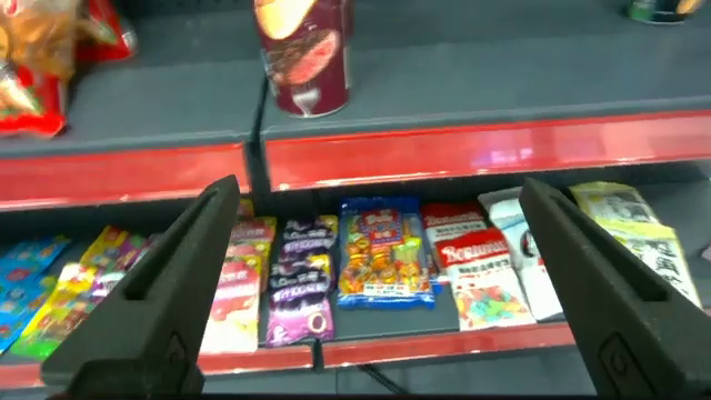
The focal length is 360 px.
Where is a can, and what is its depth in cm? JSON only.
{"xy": [302, 23], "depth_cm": 24.4}
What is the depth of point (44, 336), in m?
0.612
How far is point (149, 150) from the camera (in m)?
0.285
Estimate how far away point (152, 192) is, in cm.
29.5
